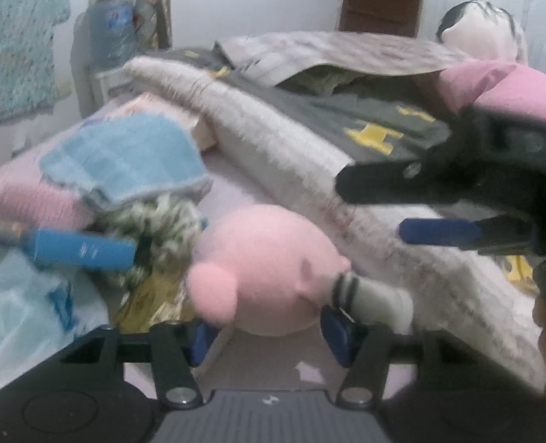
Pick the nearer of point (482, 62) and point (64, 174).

Point (64, 174) is closer.

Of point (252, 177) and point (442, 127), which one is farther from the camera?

Point (442, 127) is more distant.

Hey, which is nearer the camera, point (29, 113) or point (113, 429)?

Point (113, 429) is closest.

